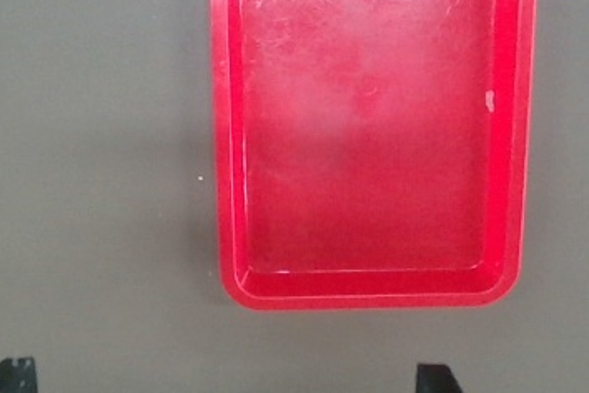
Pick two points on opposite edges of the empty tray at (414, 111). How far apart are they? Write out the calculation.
True span ≈ 26.4 cm
Edges: (214, 116), (530, 109)
Apparent span = √((530 − 214)² + (116 − 109)²) = 316 px
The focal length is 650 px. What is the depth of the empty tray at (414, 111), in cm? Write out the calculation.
Distance = focal length × true span / apparent span = 650 × 26.4 / 316 = 54.3 cm
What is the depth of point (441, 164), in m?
0.572
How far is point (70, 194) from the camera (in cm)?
58.0
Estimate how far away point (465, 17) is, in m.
0.547
